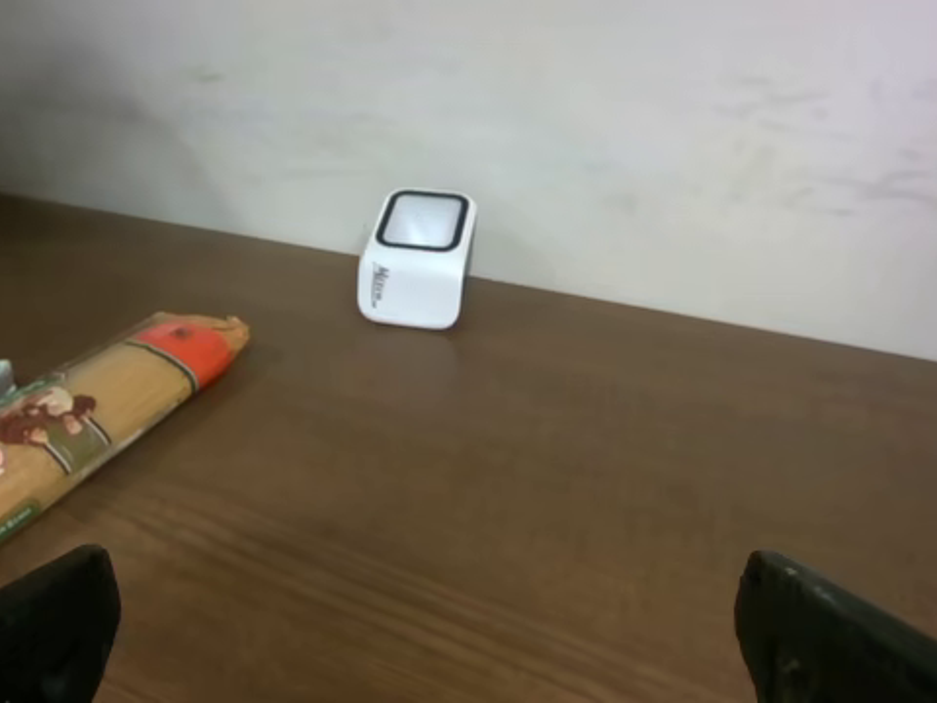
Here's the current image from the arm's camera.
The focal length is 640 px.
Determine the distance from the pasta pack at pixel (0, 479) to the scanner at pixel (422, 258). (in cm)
Straight line: 33.4cm.
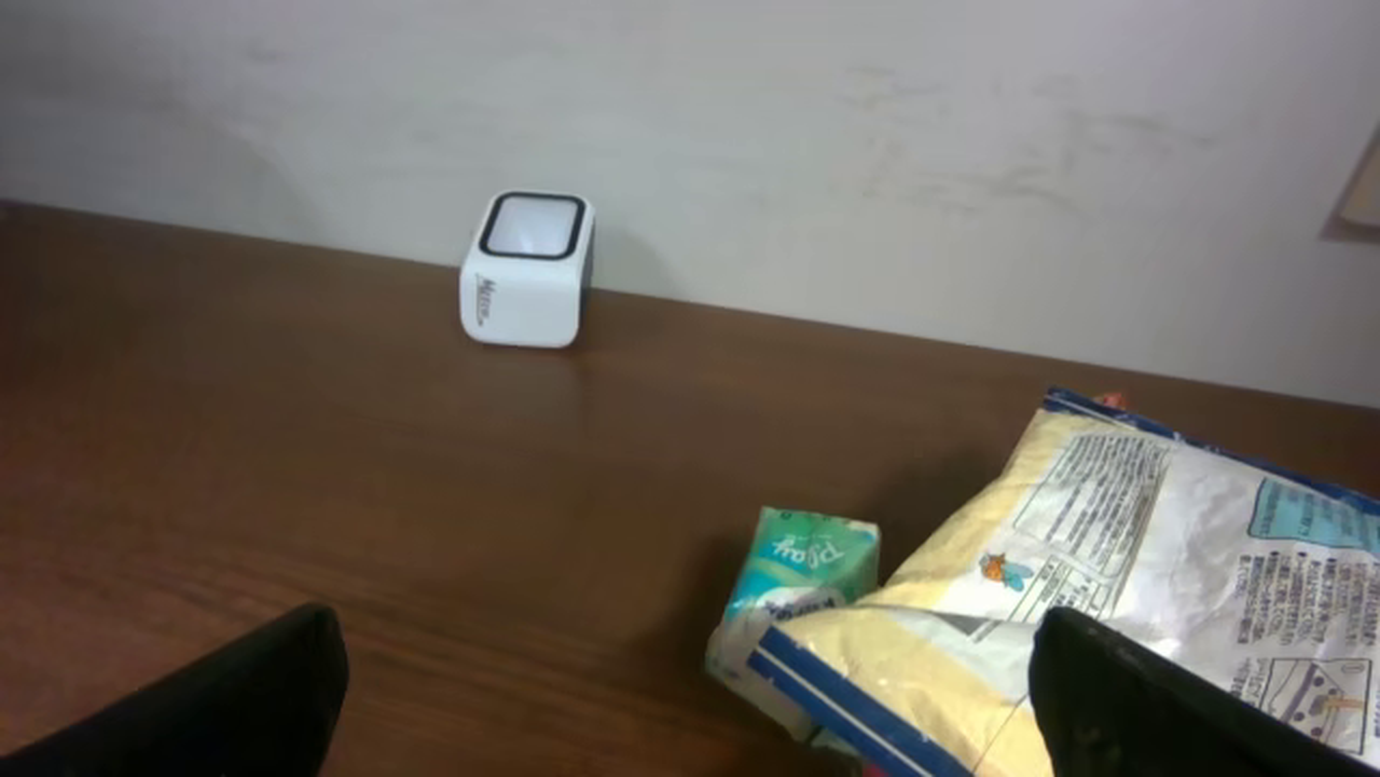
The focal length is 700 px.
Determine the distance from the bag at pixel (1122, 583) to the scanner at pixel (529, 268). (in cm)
Straight line: 41.8cm.
